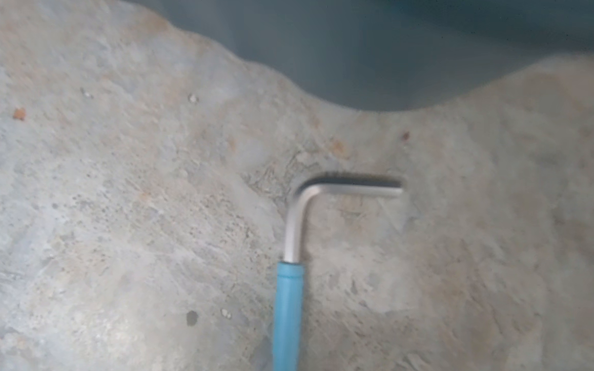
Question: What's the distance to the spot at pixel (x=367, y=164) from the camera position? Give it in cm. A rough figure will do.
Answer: roughly 10 centimeters

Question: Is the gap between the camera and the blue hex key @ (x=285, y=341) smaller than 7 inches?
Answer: yes

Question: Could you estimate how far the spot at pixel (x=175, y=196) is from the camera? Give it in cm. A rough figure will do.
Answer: roughly 9 centimeters

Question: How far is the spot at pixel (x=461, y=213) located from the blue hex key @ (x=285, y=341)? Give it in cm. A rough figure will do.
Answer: roughly 6 centimeters

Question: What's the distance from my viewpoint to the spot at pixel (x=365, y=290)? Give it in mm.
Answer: roughly 94 millimeters

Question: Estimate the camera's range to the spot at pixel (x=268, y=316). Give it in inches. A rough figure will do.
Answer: roughly 4 inches

